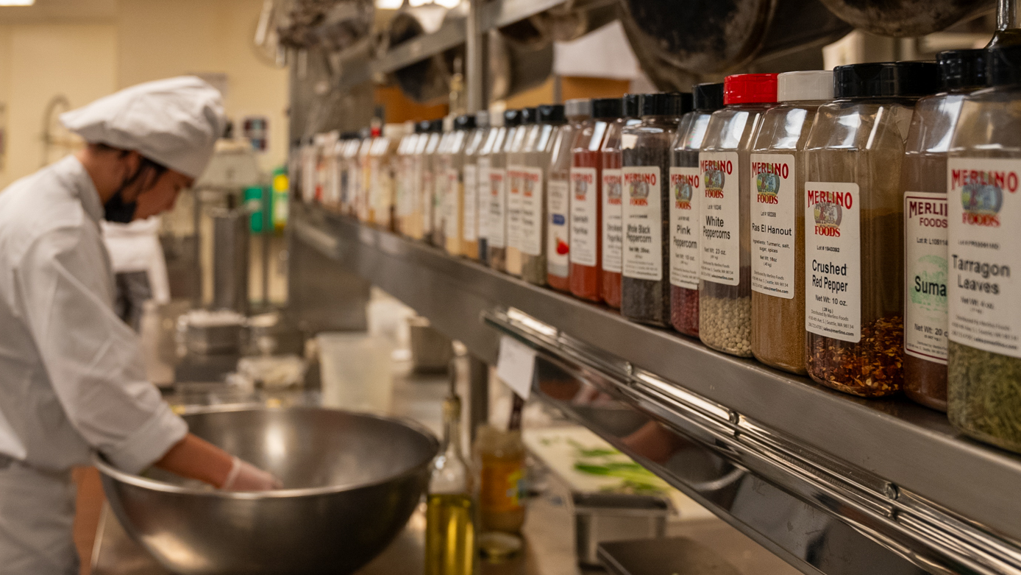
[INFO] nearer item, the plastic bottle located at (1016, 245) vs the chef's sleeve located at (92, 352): the plastic bottle
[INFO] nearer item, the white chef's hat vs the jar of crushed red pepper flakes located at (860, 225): the jar of crushed red pepper flakes
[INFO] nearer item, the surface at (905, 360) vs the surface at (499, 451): the surface at (905, 360)
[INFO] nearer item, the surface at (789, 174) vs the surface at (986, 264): the surface at (986, 264)
